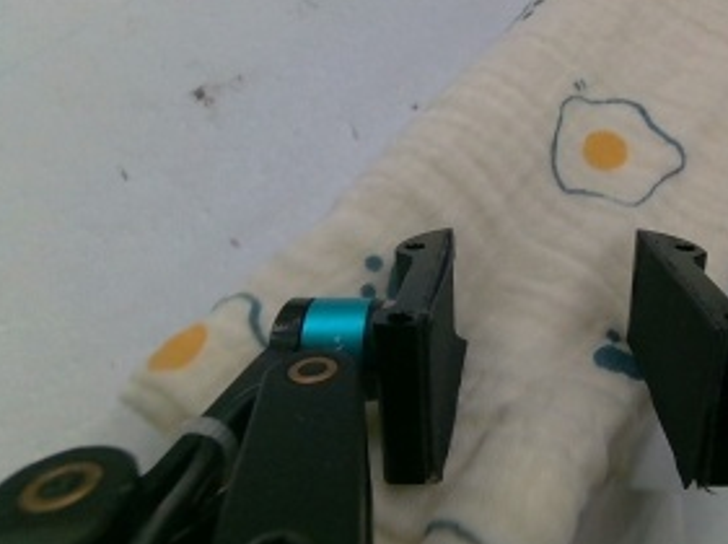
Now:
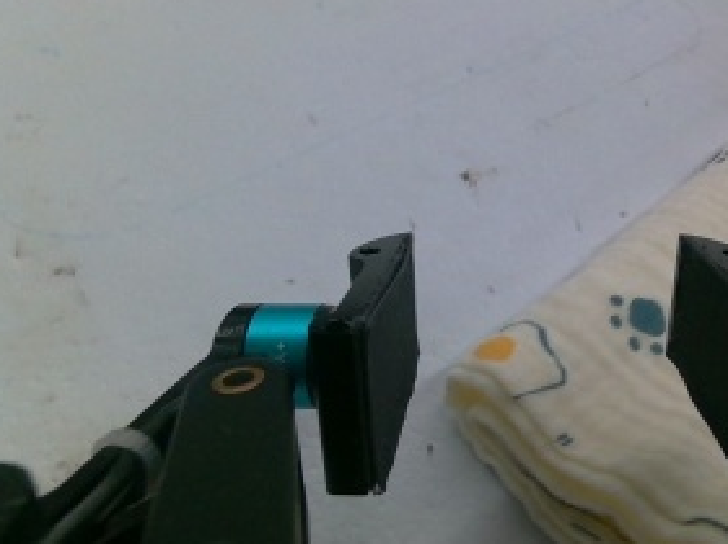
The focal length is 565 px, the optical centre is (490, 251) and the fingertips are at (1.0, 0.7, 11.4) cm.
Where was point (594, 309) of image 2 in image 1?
[338, 278]
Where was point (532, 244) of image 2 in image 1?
[292, 172]
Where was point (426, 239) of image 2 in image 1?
[142, 190]
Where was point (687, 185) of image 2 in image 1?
[483, 59]
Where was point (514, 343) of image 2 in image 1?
[206, 335]
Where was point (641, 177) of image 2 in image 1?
[439, 58]
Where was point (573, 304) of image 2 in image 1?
[310, 269]
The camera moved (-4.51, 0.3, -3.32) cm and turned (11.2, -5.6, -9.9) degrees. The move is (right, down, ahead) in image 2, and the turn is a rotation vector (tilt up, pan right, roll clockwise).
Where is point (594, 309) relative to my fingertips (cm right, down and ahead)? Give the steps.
Same point in image 1: (338, 278)
Lens distortion: small
Without the rotation = (338, 278) rotated by (-11.2, 5.6, 9.9) degrees = (381, 367)
Parallax in x = 381 − 594 = -213 px
Pixels from centre = 381 − 490 = -109 px
Depth = (focal length × move right − pixels from centre × move ahead) ÷ parallax = (565 × (-4.51) − (-109) × (-3.32)) ÷ (-213) = (-2548.15 − 361.88) ÷ (-213) = -2910.03 ÷ (-213) = 13.7 cm
Right of the camera = (x − centre x) × depth ÷ focal length = (594 − 490) × 13.7 ÷ 565 = 2.5 cm
Down from the camera = (y − centre y) × depth ÷ focal length = (309 − 251) × 13.7 ÷ 565 = 1.4 cm
From the fingertips = (right, down, depth) − fingertips = (2.5, 1.4, 13.7) − (1.0, 0.7, 11.4) = (1.5, 0.7, 2.3) cm
Between the fingers? no
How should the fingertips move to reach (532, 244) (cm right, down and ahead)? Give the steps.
Same point in image 1: (292, 172)
Lens distortion: small
Without the rotation = (292, 172) rotated by (-11.2, 5.6, 9.9) degrees = (361, 256)
Parallax in x = 361 − 532 = -171 px
Pixels from centre = 361 − 490 = -129 px
Depth = (focal length × move right − pixels from centre × move ahead) ÷ parallax = (565 × (-4.51) − (-129) × (-3.32)) ÷ (-171) = (-2548.15 − 428.28) ÷ (-171) = -2976.43 ÷ (-171) = 17.4 cm
Right of the camera = (x − centre x) × depth ÷ focal length = (532 − 490) × 17.4 ÷ 565 = 1.3 cm
Down from the camera = (y − centre y) × depth ÷ focal length = (244 − 251) × 17.4 ÷ 565 = -0.2 cm
From the fingertips = (right, down, depth) − fingertips = (1.3, -0.2, 17.4) − (1.0, 0.7, 11.4) = (0.3, -0.9, 6.0) cm
Between the fingers? no
